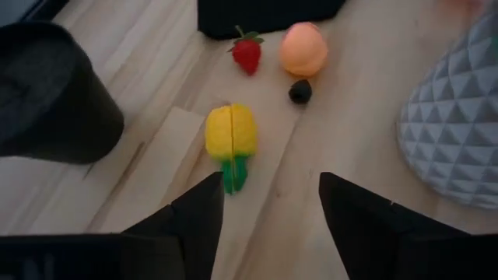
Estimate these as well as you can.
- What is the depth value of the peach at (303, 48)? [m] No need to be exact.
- 0.24 metres
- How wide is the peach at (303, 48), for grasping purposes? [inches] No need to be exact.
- 2 inches
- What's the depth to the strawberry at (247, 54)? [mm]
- 271 millimetres
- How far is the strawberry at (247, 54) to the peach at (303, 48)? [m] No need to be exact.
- 0.06 metres
